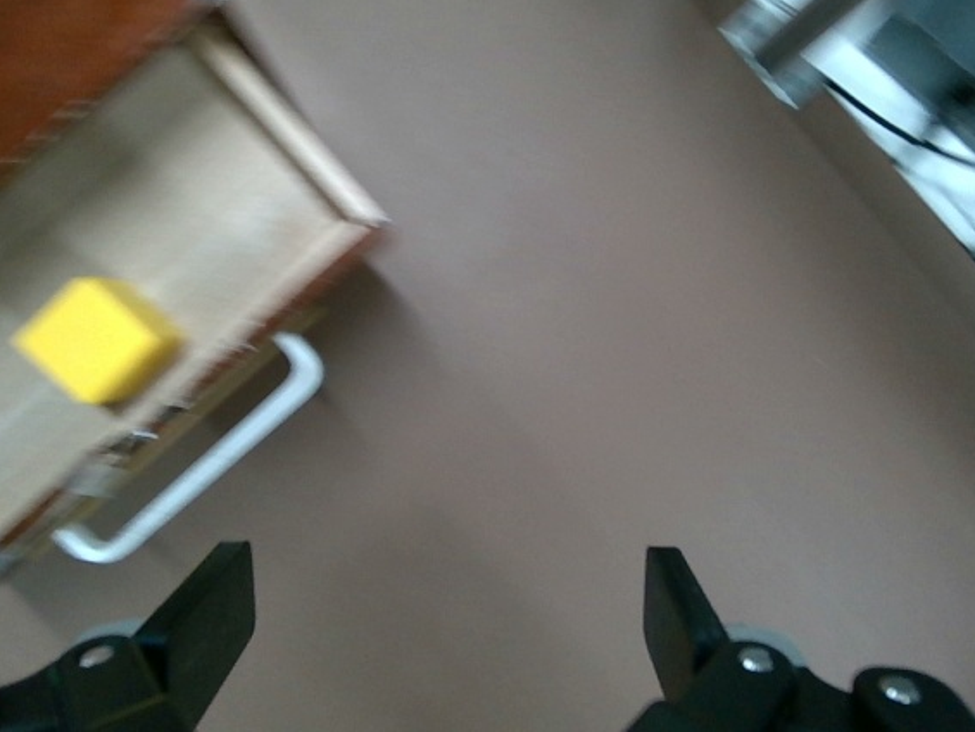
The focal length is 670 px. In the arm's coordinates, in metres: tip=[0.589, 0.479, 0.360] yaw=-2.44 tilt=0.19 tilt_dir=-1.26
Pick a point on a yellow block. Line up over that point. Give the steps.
Yellow block: pixel (102, 342)
Where the gripper would land: (447, 426)
Offset right in the picture ≈ -0.176 m
Offset up in the picture ≈ 0.061 m
Picture right, in the arm's axes = (cos(yaw), sin(yaw)) = (cos(-2.44), sin(-2.44)) = (-0.764, -0.645)
Picture up, in the arm's axes = (-sin(yaw), cos(yaw)) = (0.645, -0.764)
Move = offset right × picture right + offset up × picture up = -0.176 × (-0.764, -0.645) + 0.061 × (0.645, -0.764) = (0.174, 0.067) m
Goal = tip + move = (0.589, 0.479) + (0.174, 0.067) = (0.763, 0.546) m
Distance to move = √(0.174² + 0.067²) = 0.186 m
Lined up already (within 0.02 m)? 0.186 ≥ 0.02, so no
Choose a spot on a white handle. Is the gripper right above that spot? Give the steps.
White handle: pixel (301, 385)
Where the gripper would land: (447, 426)
Offset right in the picture ≈ -0.082 m
Offset up in the picture ≈ 0.038 m
Picture right, in the arm's axes = (cos(yaw), sin(yaw)) = (cos(-2.44), sin(-2.44)) = (-0.764, -0.645)
Picture up, in the arm's axes = (-sin(yaw), cos(yaw)) = (0.645, -0.764)
Move = offset right × picture right + offset up × picture up = -0.082 × (-0.764, -0.645) + 0.038 × (0.645, -0.764) = (0.087, 0.024) m
Goal = tip + move = (0.589, 0.479) + (0.087, 0.024) = (0.676, 0.503) m
Distance to move = √(0.087² + 0.024²) = 0.090 m
Lined up (within 0.02 m)? 0.090 ≥ 0.02, so no
